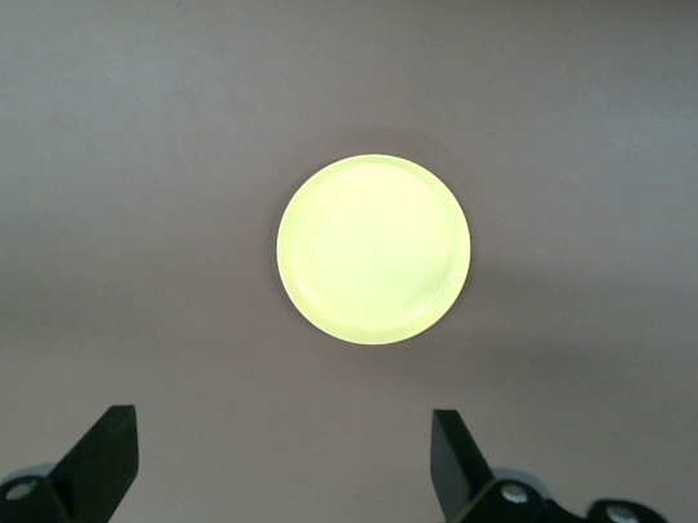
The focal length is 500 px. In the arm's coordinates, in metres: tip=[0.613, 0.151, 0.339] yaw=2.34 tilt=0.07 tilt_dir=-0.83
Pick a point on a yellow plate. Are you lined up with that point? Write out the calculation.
Yellow plate: pixel (373, 238)
Where the gripper would land: (332, 259)
Offset right in the picture ≈ 0.041 m
Offset up in the picture ≈ 0.020 m
Picture right, in the arm's axes = (cos(yaw), sin(yaw)) = (cos(2.34), sin(2.34)) = (-0.696, 0.718)
Picture up, in the arm's axes = (-sin(yaw), cos(yaw)) = (-0.718, -0.696)
Move = offset right * picture right + offset up * picture up = 0.041 * (-0.696, 0.718) + 0.020 * (-0.718, -0.696) = (-0.043, 0.016) m
Goal = tip + move = (0.613, 0.151) + (-0.043, 0.016) = (0.570, 0.167) m
Length of the move = sqrt((-0.043)^2 + 0.016^2) = 0.046 m
Lined up (within 0.02 m)? 0.046 >= 0.02, so no
